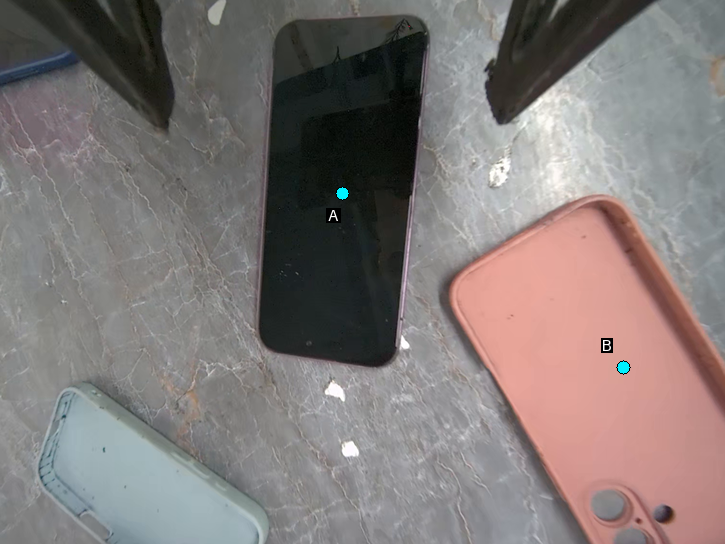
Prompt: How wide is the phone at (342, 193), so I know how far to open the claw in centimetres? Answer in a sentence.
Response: The true width of the phone at (342, 193) is 7.4 cm.

